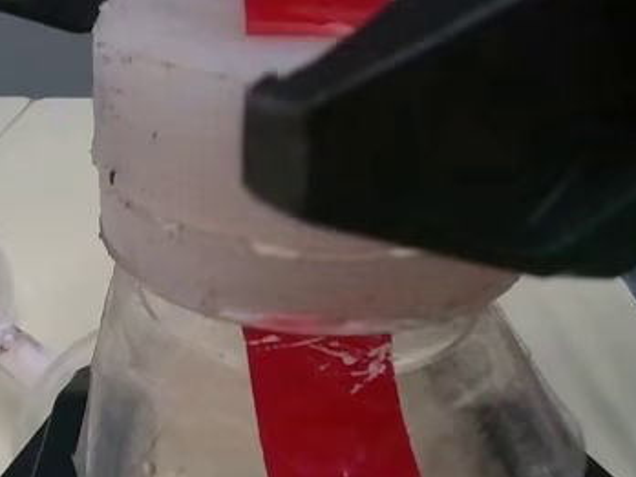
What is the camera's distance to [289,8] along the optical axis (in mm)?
64

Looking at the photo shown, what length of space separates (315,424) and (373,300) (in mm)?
11

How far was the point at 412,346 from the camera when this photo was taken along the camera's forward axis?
60mm

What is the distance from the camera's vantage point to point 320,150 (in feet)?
0.173

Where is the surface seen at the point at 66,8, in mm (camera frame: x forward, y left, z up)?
(88, 31, 28)

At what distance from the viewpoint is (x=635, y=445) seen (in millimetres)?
285

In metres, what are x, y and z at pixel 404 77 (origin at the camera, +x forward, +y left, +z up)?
(0.052, -0.006, 0.011)

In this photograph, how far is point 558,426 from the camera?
0.068m

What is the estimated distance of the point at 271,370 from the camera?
5.7cm

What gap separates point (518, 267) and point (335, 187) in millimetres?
15

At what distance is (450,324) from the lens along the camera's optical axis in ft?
0.202

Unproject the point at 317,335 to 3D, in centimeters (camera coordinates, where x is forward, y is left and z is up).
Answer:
(5.8, 0.0, -0.8)

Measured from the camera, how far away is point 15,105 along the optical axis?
1.964 ft

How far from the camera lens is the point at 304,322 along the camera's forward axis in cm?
5.5
